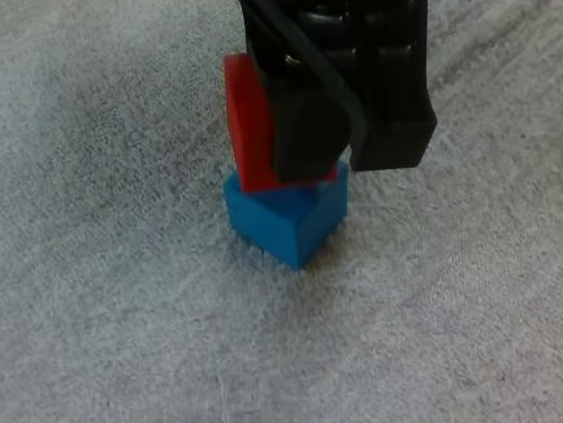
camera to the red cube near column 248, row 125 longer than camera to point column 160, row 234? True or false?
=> false
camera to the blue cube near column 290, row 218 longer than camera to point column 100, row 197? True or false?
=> false
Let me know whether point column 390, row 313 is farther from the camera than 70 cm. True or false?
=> false
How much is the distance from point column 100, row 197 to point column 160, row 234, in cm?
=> approximately 4 cm
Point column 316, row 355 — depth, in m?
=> approximately 0.36 m
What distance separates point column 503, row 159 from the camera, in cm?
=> approximately 39 cm
